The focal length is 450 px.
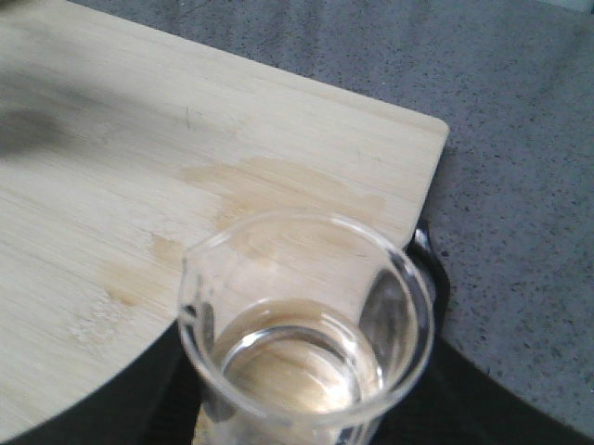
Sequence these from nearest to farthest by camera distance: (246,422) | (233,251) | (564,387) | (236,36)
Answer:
(246,422) → (233,251) → (564,387) → (236,36)

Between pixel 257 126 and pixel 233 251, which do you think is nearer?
pixel 233 251

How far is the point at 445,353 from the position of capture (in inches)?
3.48

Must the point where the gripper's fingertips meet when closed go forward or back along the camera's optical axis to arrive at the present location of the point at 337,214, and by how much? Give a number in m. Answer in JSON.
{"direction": "forward", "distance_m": 0.074}

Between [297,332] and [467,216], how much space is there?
0.445ft

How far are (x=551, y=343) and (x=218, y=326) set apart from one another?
13.9 centimetres

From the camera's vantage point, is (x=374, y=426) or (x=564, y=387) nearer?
(x=374, y=426)

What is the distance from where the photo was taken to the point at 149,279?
0.521ft

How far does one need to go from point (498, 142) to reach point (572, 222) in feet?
0.23

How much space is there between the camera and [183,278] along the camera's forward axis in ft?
0.50

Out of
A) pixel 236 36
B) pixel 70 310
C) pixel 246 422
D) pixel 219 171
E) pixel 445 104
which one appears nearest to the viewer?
pixel 246 422

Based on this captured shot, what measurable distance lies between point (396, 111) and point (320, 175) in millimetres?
77

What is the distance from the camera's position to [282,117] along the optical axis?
0.797 ft

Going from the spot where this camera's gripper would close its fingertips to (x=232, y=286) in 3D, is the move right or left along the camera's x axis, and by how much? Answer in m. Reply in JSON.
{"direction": "left", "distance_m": 0.018}

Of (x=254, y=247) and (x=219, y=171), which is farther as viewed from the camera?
(x=219, y=171)

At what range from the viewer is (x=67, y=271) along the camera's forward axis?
0.16 m

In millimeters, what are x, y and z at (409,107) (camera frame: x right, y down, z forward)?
(72, -70, 301)

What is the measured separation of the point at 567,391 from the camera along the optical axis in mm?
167

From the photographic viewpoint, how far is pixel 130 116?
0.23m

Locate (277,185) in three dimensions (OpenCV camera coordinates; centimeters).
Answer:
(-1.0, -1.2, 20.3)

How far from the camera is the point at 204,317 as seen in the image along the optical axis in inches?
4.17

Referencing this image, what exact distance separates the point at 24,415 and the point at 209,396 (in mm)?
63

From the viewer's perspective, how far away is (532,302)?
0.638ft

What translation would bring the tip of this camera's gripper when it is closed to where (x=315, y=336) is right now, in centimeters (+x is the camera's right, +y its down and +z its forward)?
(0.3, 0.4, 1.2)

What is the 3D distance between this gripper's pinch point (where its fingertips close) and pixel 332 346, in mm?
15

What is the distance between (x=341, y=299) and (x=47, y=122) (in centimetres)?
17.2

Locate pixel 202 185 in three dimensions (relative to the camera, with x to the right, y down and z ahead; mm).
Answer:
(-42, -12, 197)
